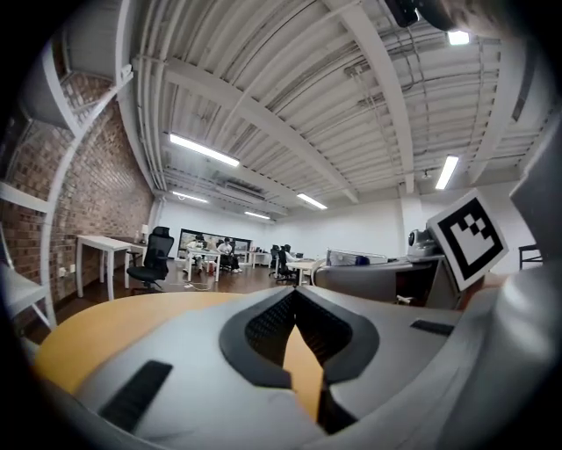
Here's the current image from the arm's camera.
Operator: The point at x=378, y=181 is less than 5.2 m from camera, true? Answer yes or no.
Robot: Yes.
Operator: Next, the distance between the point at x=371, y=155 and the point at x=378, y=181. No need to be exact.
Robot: Approximately 1.1 m.
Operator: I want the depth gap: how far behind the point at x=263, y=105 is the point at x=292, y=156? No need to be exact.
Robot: Approximately 1.0 m.
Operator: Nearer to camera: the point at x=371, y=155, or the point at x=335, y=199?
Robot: The point at x=371, y=155.
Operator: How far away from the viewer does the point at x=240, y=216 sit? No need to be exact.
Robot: Approximately 4.7 m.
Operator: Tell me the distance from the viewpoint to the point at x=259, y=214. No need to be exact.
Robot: Approximately 4.8 m.
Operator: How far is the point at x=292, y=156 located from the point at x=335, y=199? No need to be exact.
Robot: Approximately 2.4 m.
